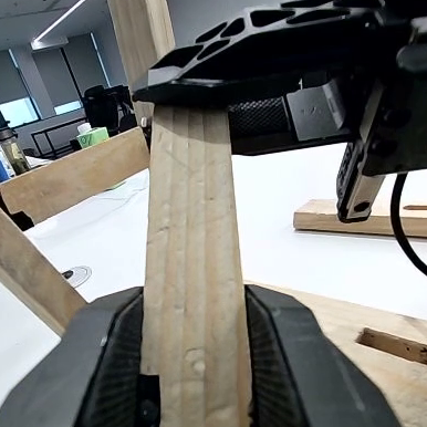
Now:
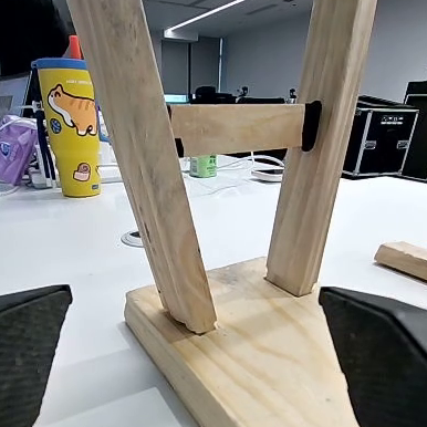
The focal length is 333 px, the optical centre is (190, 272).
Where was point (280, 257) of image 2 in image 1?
hidden
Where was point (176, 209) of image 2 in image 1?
[44, 280]
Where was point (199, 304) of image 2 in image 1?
hidden
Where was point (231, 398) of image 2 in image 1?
out of view
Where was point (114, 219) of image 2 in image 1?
hidden
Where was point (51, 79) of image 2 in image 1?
out of view
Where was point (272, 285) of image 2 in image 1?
hidden
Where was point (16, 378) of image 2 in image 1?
on the gripper
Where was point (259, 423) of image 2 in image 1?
out of view
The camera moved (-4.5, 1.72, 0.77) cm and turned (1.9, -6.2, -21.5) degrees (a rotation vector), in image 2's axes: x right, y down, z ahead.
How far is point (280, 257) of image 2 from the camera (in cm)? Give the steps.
Match in image 1: hidden, so can't triangulate
Depth ≈ 24.3 cm
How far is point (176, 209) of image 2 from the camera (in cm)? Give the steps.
Match in image 1: (44, 280)
Lens distortion: small
With the camera's turn undone = (44, 280) rotated by (-1.9, 6.2, 21.5) degrees = (89, 245)
Disparity in x = 89 - 176 = -87 px
Pixels from centre = 89 - 190 = -101 px
Depth = (focal length × move right - pixels from centre × move ahead) / disparity = (333 × (-4.5) - (-101) × 0.77) / (-87) = (-1498.5 - (-77.77)) / (-87) = -1420.73 / (-87) = 16.3 cm
